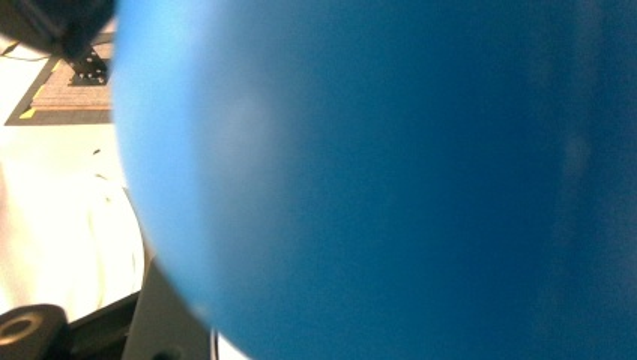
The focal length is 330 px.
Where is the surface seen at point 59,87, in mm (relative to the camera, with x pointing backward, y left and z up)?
(-1489, 1187, 428)

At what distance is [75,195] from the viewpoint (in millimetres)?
384

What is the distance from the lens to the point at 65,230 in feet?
1.127

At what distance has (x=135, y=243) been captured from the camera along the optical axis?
367 mm

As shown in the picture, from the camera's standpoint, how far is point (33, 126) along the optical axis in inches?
53.71

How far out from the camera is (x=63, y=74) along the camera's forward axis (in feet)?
5.047

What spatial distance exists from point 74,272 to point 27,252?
0.045 metres

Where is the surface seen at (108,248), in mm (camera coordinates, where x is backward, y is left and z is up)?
(-350, 225, -73)

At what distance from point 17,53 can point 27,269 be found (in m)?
1.963

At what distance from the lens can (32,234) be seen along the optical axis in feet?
1.068

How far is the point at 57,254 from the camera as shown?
0.321 metres

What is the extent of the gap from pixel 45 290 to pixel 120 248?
7.4 centimetres

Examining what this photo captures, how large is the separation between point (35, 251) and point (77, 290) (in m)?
0.057

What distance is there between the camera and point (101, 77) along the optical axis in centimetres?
151.3

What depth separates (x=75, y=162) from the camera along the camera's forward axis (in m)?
1.248

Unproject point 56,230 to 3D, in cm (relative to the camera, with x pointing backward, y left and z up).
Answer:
(-34.0, 27.4, -5.2)
